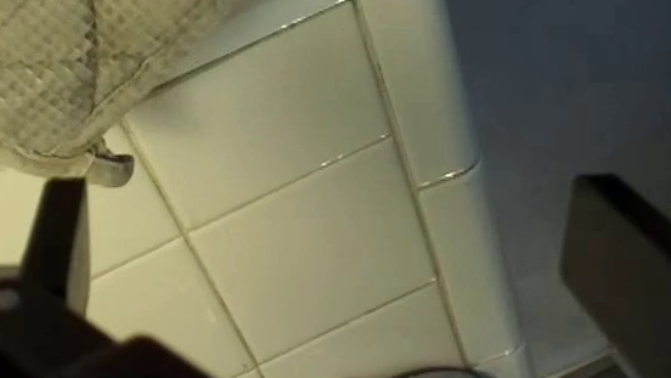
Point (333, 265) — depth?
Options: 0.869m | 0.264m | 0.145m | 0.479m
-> 0.479m
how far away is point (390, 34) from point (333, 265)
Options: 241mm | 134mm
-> 134mm
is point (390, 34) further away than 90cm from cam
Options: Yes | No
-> No
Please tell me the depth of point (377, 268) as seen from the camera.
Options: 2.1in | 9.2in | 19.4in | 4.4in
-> 19.4in
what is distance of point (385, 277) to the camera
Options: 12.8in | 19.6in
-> 19.6in
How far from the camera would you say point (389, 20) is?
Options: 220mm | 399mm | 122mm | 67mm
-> 399mm
